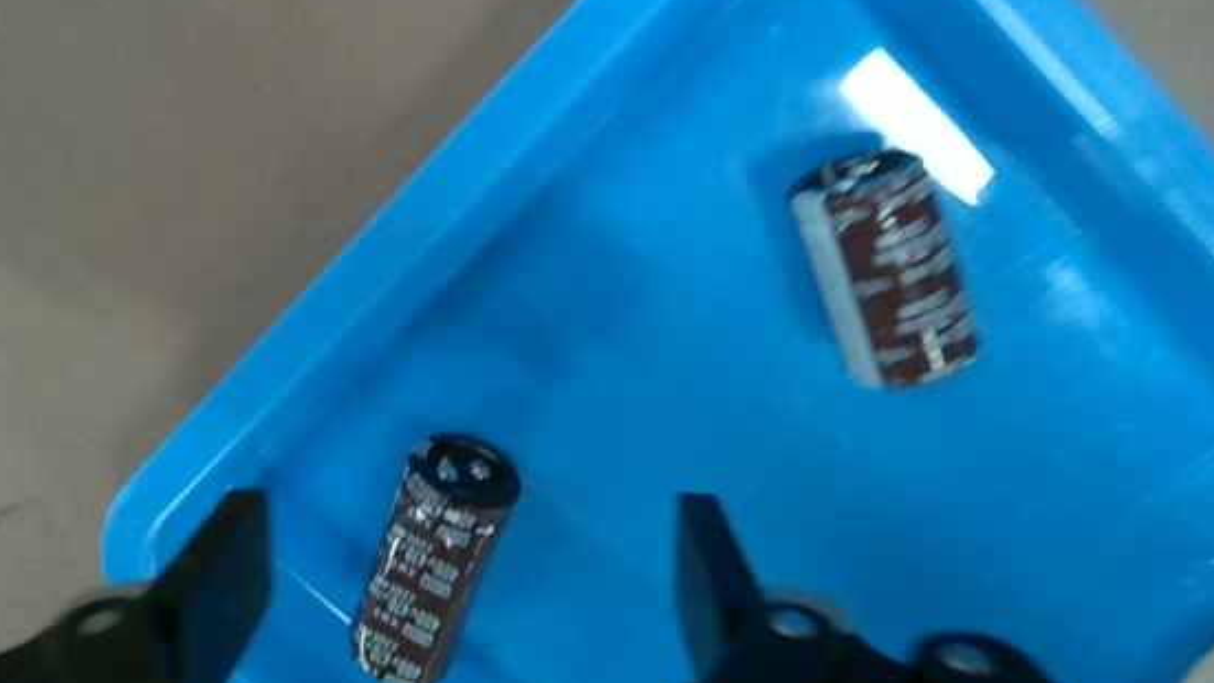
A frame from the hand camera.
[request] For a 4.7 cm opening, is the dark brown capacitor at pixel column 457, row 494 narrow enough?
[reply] Yes
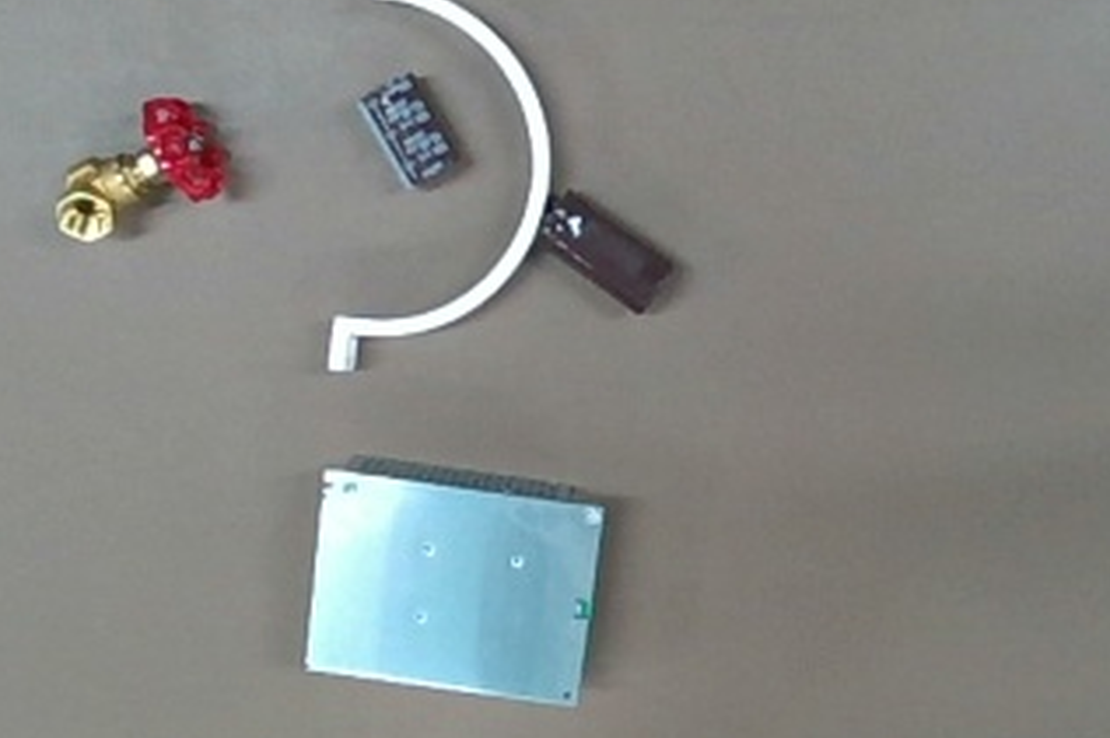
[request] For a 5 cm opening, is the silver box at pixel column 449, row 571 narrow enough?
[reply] No
